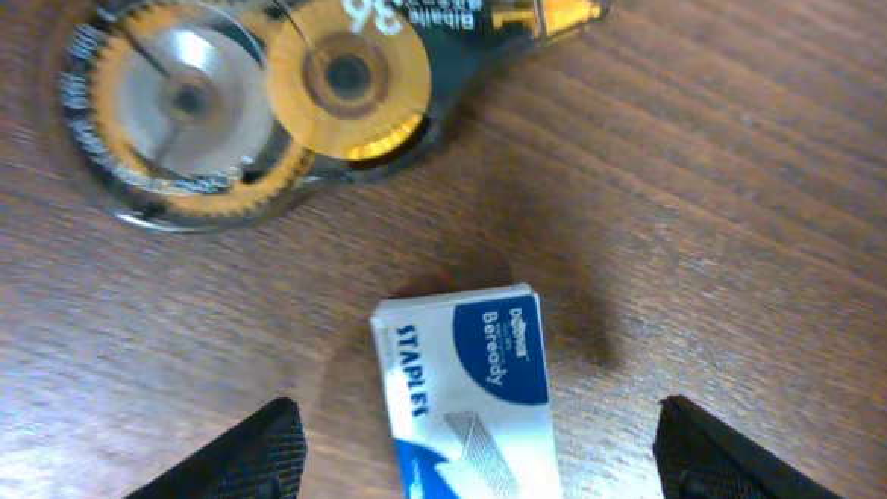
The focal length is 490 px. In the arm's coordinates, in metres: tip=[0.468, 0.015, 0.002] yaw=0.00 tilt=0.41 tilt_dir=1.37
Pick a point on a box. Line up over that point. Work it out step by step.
Box: at (460, 340)
Spot straight below the gripper: (481, 423)
Gap right in the image ≈ -0.005 m
Gap up in the image ≈ 0.018 m
Image right, in the arm's axes = (cos(yaw), sin(yaw)) = (cos(0.00), sin(0.00)) = (1.000, 0.000)
Image up, in the arm's axes = (-sin(yaw), cos(yaw)) = (0.000, 1.000)
Move = gap right × image right + gap up × image up = -0.005 × (1.000, 0.000) + 0.018 × (0.000, 1.000) = (-0.005, 0.018) m
New position = tip + move = (0.468, 0.015) + (-0.005, 0.018) = (0.463, 0.033) m
Distance to move = √((-0.005)² + 0.018²) = 0.019 m
Lined up to begin with (within 0.02 m)? 0.019 < 0.02, so yes
